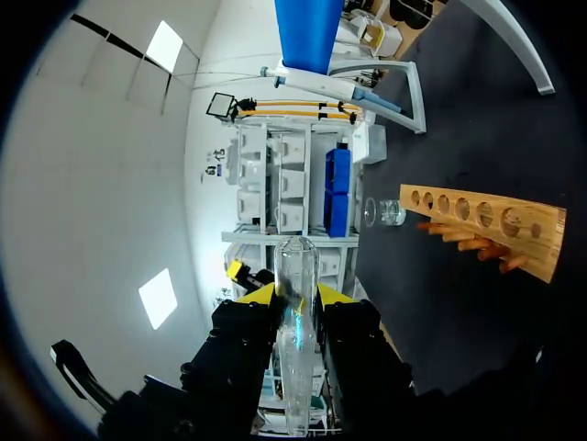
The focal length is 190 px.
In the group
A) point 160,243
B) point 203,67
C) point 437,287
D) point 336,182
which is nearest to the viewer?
point 437,287

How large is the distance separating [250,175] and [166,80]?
67.88 inches

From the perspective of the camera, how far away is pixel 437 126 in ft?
0.808

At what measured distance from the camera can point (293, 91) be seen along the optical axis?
212.3cm

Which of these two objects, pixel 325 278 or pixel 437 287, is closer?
pixel 437 287

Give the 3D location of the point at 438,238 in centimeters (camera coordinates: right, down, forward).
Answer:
(24.0, 4.0, 26.3)

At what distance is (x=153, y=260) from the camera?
1.757 meters

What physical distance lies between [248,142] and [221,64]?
1.668 meters

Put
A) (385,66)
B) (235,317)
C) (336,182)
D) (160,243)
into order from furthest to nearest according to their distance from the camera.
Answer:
(160,243) > (336,182) > (385,66) > (235,317)

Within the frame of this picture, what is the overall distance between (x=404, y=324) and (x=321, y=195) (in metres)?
2.113

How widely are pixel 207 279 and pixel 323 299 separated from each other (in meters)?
3.061

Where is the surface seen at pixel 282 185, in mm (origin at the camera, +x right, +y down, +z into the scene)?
(-140, -265, 1731)

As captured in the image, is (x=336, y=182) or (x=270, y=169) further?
(x=270, y=169)

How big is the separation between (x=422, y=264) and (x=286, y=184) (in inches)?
59.58

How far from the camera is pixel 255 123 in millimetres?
1768

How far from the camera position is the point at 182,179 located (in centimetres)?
235.5

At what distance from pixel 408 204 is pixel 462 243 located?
107mm

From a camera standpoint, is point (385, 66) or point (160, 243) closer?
point (385, 66)

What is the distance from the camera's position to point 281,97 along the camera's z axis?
7.039ft

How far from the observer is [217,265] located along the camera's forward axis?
2592 mm

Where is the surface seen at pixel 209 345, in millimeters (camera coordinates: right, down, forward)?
(-40, 59, 66)

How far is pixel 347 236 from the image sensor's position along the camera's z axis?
1876mm

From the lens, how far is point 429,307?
258 millimetres
